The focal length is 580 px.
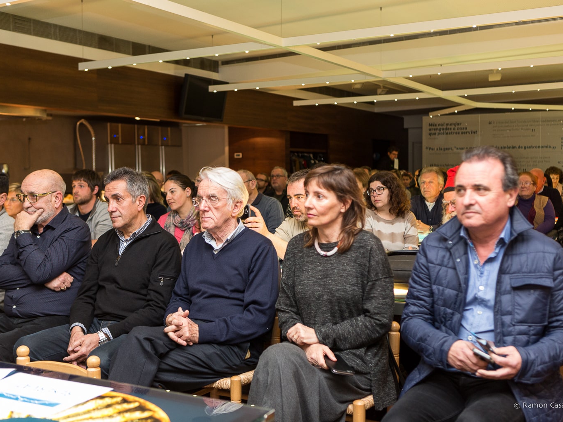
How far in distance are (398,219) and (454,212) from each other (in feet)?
1.72

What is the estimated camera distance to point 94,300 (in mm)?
3132

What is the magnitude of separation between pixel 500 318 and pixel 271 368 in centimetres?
84

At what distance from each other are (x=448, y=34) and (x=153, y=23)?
14.2ft

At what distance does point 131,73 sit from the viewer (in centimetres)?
910

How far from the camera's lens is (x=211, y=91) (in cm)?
1021

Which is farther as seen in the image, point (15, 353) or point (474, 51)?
point (474, 51)

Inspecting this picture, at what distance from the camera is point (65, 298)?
3.27 metres

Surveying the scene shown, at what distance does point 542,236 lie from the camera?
2.08 m

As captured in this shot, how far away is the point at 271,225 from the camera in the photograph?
5355 mm

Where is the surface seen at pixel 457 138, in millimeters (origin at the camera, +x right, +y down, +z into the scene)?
(4131, -1695, 13746)

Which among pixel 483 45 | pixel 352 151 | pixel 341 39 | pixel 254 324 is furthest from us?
pixel 352 151

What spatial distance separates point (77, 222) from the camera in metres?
3.36

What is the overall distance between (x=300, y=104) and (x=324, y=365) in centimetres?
1050

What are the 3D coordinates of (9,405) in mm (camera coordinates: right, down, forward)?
(-744, 533, 1590)

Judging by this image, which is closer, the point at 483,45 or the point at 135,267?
the point at 135,267

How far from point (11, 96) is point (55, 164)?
74.4 inches

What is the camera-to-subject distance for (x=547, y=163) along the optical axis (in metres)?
12.7

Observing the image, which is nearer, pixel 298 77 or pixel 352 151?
pixel 298 77

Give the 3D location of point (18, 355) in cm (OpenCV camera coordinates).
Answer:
(-101, 56, 223)

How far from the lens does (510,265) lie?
2.03 meters

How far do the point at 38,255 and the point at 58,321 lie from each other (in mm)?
391

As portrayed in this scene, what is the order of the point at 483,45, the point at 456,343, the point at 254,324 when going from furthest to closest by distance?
the point at 483,45 → the point at 254,324 → the point at 456,343
